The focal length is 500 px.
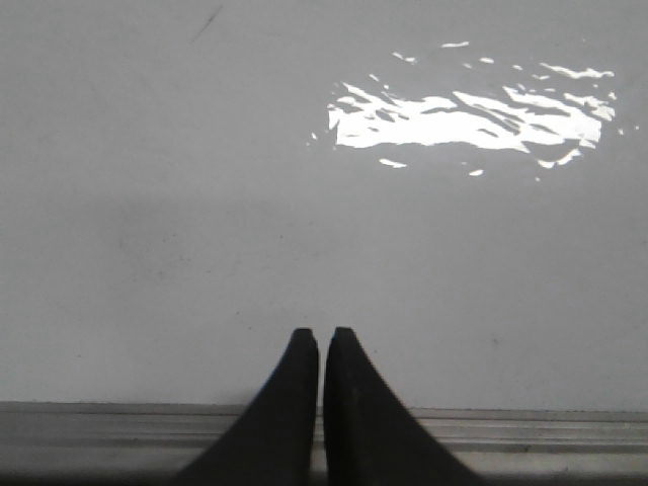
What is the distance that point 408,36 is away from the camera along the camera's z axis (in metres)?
0.193

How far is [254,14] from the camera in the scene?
194 mm

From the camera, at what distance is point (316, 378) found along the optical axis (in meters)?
0.090

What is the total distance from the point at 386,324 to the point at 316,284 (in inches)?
1.11

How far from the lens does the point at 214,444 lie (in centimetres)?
7.0

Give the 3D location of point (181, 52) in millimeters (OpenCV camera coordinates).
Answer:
(-54, -65, 190)

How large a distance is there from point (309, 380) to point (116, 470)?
9.5 centimetres

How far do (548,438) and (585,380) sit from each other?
0.96 inches

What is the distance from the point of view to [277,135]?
0.610ft

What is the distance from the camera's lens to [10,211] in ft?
0.587

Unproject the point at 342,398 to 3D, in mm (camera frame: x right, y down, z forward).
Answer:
(3, 29, 84)

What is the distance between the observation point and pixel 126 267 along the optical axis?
6.94 inches

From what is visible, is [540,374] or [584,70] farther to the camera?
[584,70]

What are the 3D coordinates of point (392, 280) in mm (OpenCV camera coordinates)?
(24, 21, 177)

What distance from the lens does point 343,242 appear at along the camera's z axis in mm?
179

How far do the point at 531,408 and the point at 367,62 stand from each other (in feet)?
0.447

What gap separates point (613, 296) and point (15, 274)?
0.209 meters

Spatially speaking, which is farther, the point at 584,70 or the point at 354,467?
the point at 584,70

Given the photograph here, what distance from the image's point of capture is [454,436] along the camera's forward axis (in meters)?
0.163

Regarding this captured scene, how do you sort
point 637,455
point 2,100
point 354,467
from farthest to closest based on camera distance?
point 2,100, point 637,455, point 354,467

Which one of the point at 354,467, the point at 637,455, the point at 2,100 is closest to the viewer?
the point at 354,467

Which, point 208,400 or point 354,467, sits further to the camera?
point 208,400

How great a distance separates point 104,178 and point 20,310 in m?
0.053
